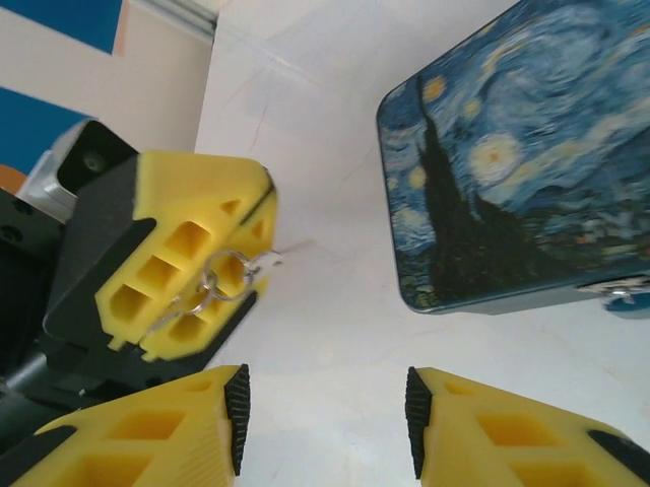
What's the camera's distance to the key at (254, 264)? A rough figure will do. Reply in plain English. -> It's roughly 128mm from the lens.
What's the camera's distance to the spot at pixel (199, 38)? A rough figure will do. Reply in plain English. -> It's roughly 729mm from the lens.
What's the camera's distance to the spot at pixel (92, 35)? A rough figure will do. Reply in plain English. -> It's roughly 618mm from the lens.
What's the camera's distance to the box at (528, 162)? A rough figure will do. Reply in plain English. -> It's roughly 164mm from the lens.
